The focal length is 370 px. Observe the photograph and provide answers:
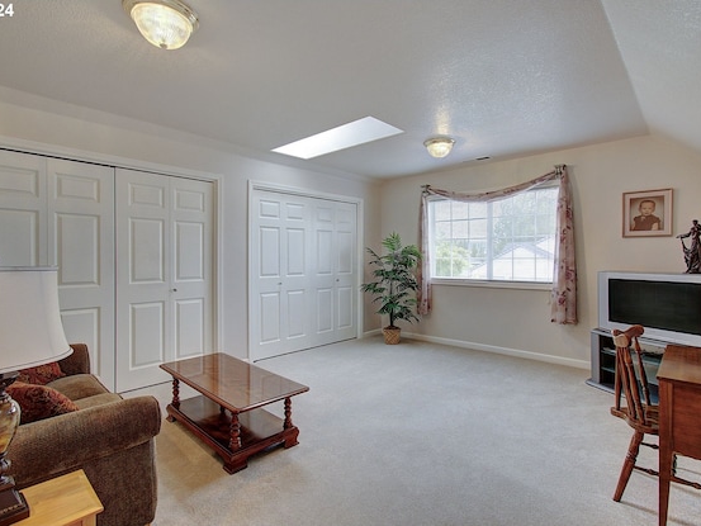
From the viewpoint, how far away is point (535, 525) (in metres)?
1.67

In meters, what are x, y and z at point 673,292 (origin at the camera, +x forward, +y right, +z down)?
(2.98, 2.68, 0.24)

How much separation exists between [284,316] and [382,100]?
289 cm

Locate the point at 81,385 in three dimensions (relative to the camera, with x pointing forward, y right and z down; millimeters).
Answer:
(2362, -1681, 770)

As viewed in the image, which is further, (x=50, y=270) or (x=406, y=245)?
(x=406, y=245)

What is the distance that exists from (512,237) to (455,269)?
34.8 inches

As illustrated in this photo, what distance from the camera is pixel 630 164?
3653 millimetres

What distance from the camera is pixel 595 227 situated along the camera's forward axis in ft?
12.8

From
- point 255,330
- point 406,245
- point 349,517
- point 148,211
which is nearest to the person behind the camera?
point 349,517

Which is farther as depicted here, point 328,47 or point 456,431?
point 456,431

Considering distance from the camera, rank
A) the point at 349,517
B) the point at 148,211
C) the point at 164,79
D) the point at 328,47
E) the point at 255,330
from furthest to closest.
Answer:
the point at 255,330 → the point at 148,211 → the point at 164,79 → the point at 328,47 → the point at 349,517

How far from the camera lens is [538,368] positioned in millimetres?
3980

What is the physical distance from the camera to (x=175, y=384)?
113 inches

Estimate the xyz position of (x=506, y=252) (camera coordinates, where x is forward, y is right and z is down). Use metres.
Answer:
(4.61, 1.98, -0.13)

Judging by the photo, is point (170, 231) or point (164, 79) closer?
point (164, 79)

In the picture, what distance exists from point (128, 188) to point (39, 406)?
2398 millimetres

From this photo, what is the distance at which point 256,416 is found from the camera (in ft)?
8.71

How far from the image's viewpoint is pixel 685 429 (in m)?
1.47

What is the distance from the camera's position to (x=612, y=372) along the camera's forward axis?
11.2 feet

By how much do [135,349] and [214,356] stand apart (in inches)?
37.5

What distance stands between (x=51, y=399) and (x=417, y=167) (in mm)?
4414

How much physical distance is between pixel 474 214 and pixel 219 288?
3.32 meters

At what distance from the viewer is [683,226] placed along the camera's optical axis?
3382mm
